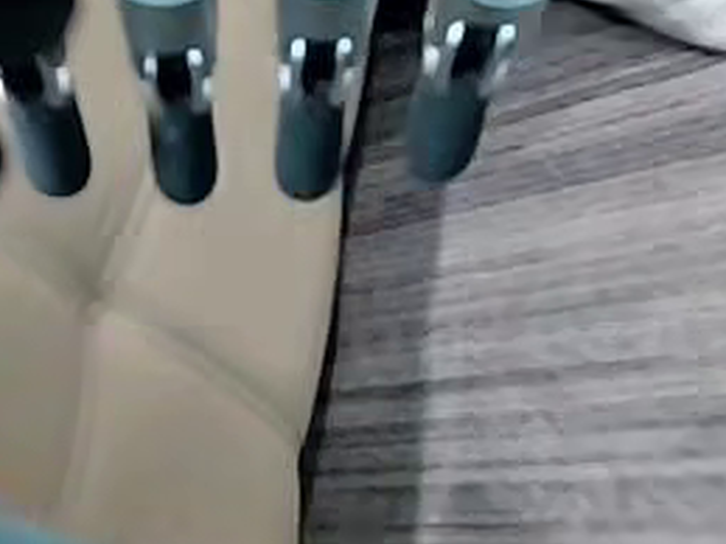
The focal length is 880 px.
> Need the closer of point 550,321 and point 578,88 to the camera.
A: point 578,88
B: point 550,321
B
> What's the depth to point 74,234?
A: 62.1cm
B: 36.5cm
B
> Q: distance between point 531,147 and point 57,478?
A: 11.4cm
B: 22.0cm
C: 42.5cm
C
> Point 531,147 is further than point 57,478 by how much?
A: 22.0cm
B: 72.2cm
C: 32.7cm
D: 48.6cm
C
